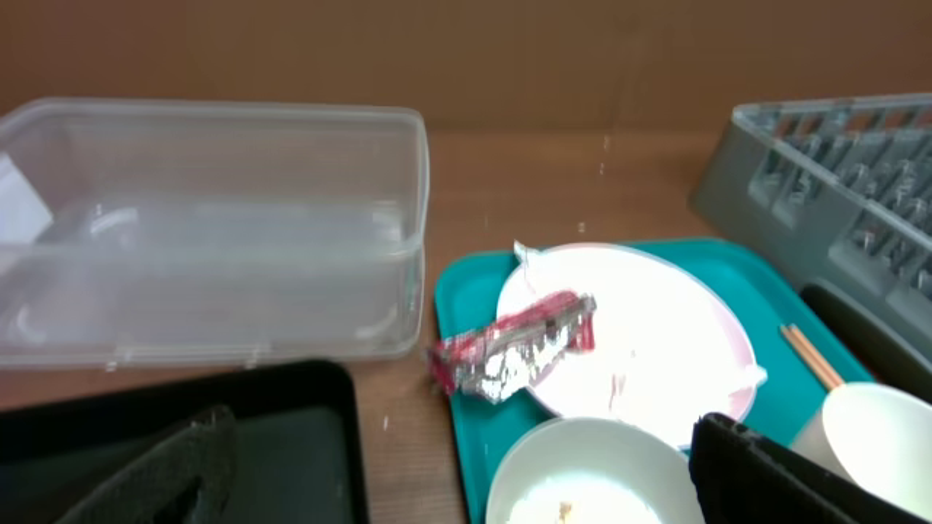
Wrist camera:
Operator: Tell me how far the end effector's fingertips are from the black tray at (299, 485). Measure in centimetres.
Robot: 21.7 cm
Operator: Describe the move, relative to the hand, that would put the fingertips at the white cup at (865, 438). Measure in centimetres.
Robot: right 19.3 cm, then down 10.3 cm, then forward 9.5 cm
Operator: How far does the TCP still need to travel forward to reach the level of the teal tray at (765, 303)? Measure in centimetres.
Robot: 28.1 cm
